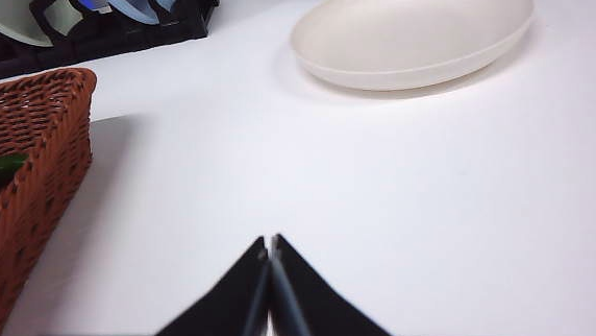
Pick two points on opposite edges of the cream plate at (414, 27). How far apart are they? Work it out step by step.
Actual size ≈ 18.7 cm
Opposite edges: (294, 52), (532, 12)
Size in pixels = √((532 - 294)² + (52 - 12)²) = 241 px
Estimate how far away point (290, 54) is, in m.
0.471
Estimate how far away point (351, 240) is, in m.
0.260
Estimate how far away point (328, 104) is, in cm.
37.8
